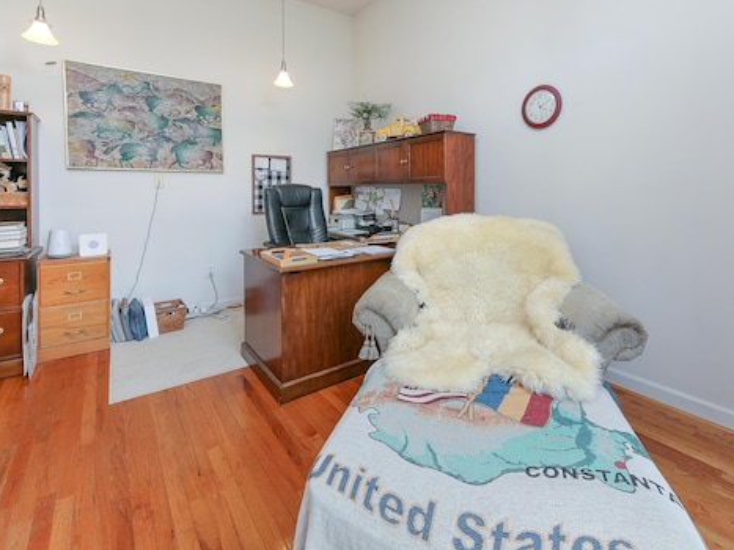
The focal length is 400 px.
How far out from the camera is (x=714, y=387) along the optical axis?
188cm

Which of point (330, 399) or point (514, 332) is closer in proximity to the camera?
point (514, 332)

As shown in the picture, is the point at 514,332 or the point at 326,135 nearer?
the point at 514,332

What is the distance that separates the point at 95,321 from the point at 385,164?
8.08 ft

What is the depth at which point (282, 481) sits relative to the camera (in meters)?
1.67

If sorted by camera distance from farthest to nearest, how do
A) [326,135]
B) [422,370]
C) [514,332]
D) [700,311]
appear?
1. [326,135]
2. [700,311]
3. [514,332]
4. [422,370]

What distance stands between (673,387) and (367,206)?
2.98 metres

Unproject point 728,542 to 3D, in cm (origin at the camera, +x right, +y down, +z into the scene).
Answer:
(122, 90, 128)

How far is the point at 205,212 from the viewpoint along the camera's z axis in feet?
12.5

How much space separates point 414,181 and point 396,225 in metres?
0.68

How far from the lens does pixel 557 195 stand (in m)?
2.43

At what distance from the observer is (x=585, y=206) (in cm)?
229

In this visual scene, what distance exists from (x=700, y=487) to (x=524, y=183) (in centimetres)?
186

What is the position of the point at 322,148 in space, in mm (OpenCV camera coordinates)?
(-461, -1391, 4316)

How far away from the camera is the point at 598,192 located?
87.5 inches

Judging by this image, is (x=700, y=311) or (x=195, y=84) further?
(x=195, y=84)

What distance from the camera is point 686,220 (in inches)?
74.1

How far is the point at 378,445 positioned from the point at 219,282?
3.33 m

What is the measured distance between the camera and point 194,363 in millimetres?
2781

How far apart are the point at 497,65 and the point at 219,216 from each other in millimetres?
2768

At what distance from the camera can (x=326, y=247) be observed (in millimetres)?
2649

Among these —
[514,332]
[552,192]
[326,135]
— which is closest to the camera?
[514,332]

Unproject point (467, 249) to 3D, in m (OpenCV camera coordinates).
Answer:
(0.50, -0.13, 1.90)
